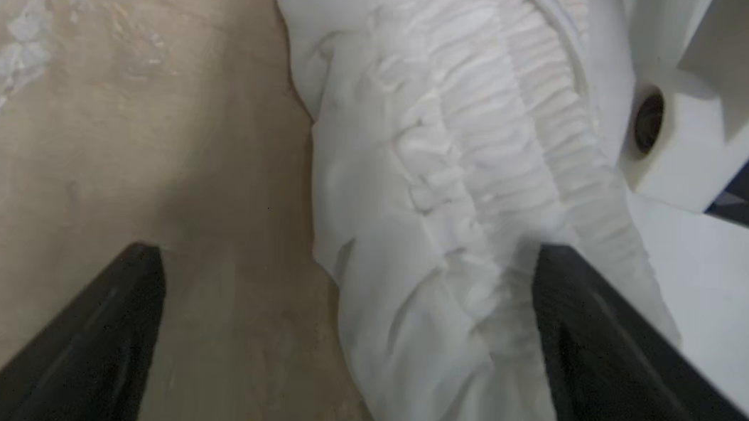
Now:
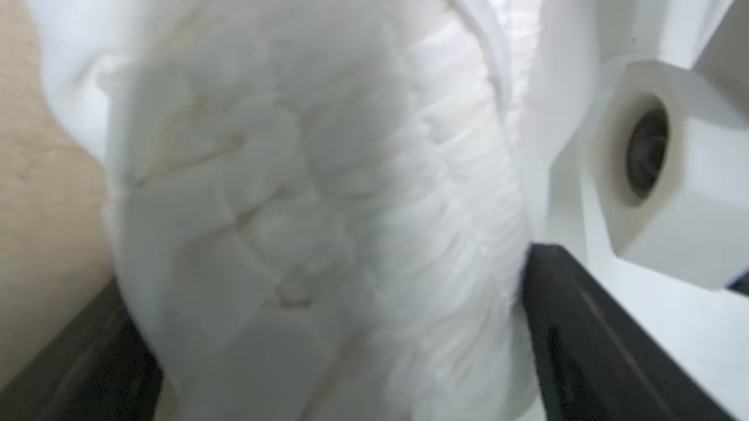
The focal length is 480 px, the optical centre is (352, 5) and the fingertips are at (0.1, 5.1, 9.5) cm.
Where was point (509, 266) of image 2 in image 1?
[568, 184]
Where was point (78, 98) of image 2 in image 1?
[309, 65]
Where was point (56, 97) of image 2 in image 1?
[296, 66]
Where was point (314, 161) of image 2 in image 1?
[445, 104]
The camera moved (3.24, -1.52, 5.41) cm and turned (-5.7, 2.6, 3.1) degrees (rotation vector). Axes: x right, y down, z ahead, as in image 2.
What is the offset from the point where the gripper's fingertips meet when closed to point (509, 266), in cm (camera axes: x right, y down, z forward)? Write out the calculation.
Match in image 1: (568, 184)
Lens distortion: small
Corrected for the turn = (568, 184) rotated by (5.7, -2.6, -3.1) degrees = (544, 118)
Parallax in y = 118 − 266 = -148 px
Pixels from centre = 118 − 5 = 113 px
Depth = (focal length × move down − pixels from centre × move ahead) ÷ parallax = (480 × (-1.52) − 113 × 5.41) ÷ (-148) = (-729.6 − 611.33) ÷ (-148) = -1340.93 ÷ (-148) = 9.1 cm
Right of the camera ≈ 3.0 cm
Down from the camera ≈ 4.6 cm
From the fingertips = (right, down, depth) − fingertips = (3.0, 4.6, 9.1) − (0.1, 5.1, 9.5) = (2.9, -0.5, -0.4) cm
Between the fingers? maybe
